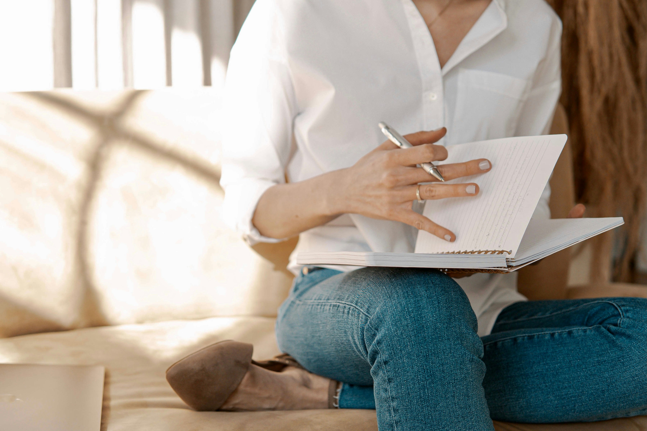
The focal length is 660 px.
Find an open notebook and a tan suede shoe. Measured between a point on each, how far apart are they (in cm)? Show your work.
Open notebook: pixel (488, 215), depth ≈ 72.1 cm
Tan suede shoe: pixel (223, 373), depth ≈ 77.7 cm
Gap in the image plane ≈ 35.1 cm
Depth gap = 77.7 - 72.1 = 5.6 cm
Total distance = sqrt(gap in the image plane^2 + depth gap^2) = sqrt(35.1^2 + 5.6^2) = 35.5 cm
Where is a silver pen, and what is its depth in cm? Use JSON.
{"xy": [407, 145], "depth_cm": 77.5}
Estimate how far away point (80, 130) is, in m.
0.997
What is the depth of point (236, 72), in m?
0.939
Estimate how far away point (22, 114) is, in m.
0.968
